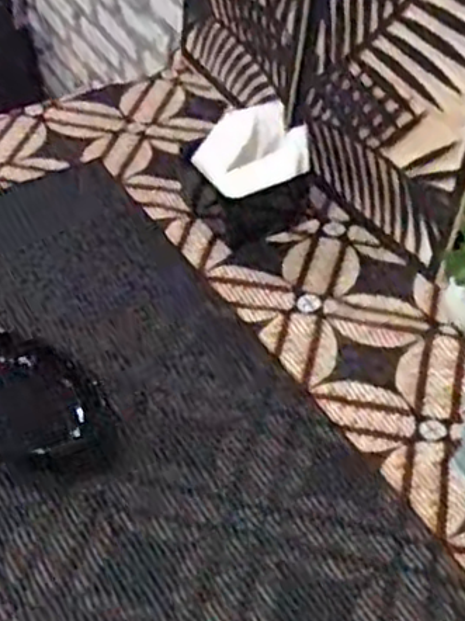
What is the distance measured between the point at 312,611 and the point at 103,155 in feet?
2.406

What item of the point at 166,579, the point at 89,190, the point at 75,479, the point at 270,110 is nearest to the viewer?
the point at 166,579

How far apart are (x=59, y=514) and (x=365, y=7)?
0.651 m

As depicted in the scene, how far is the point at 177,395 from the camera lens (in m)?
0.964

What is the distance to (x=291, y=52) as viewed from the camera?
1.245 m

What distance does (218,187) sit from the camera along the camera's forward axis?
114.1 cm

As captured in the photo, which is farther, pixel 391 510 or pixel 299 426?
pixel 299 426

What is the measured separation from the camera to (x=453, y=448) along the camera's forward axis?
0.880 meters

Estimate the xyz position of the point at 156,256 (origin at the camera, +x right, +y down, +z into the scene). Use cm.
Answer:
(-9.3, -6.5, 113.0)

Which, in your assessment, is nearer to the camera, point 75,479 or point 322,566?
point 322,566

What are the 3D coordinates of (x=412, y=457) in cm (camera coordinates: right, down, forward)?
(17.3, 14.2, 87.2)

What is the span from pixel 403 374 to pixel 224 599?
0.333 metres

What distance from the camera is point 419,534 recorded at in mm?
803

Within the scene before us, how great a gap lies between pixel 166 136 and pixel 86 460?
566mm

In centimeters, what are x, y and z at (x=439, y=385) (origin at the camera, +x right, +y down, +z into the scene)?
(21.4, 7.9, 94.6)

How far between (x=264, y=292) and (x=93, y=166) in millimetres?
345

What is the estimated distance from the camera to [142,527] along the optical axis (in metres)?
0.823

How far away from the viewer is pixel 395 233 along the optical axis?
112.1 centimetres

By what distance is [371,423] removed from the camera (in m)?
0.901

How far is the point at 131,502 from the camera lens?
2.783 feet

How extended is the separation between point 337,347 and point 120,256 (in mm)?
323

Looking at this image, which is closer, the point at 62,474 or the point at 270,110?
the point at 62,474

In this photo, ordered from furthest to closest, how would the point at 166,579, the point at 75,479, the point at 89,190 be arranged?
the point at 89,190 > the point at 75,479 > the point at 166,579
